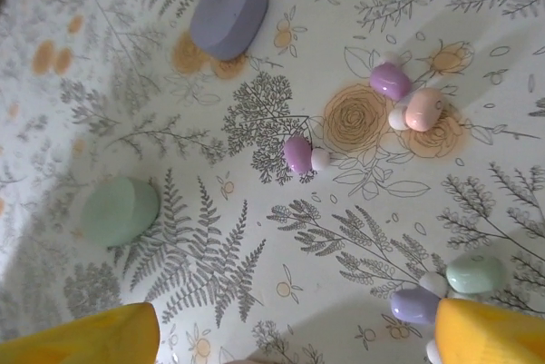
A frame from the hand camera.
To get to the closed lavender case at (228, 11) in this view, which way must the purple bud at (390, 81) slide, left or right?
left

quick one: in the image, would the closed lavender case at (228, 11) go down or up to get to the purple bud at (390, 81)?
down

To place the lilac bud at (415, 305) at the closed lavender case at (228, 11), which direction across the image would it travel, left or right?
left

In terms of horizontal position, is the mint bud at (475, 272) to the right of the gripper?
yes

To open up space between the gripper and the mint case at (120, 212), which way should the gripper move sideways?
right

